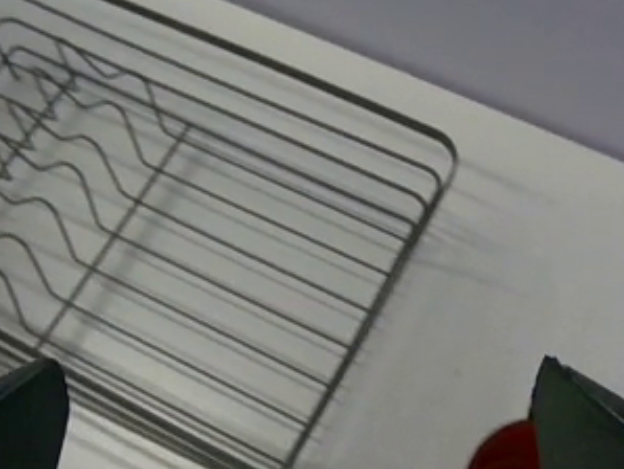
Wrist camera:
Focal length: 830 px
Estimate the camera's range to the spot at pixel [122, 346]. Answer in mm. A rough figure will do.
587
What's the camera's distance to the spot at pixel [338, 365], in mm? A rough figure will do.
574
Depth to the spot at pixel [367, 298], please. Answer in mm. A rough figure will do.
594
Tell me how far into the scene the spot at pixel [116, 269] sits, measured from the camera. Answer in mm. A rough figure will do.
614
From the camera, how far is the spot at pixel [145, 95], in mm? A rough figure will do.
684
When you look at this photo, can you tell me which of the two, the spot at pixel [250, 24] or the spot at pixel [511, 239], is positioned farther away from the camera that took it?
spot at pixel [250, 24]
